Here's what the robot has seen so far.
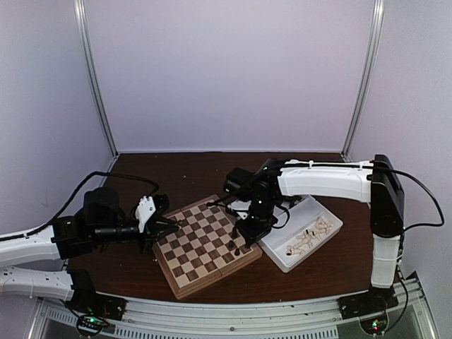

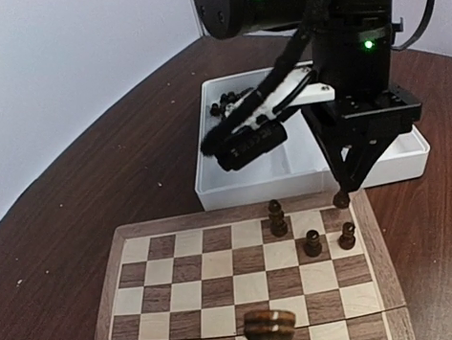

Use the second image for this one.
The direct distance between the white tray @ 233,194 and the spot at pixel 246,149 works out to 0.132 metres.
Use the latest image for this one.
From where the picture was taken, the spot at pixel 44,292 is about 0.355 metres away.
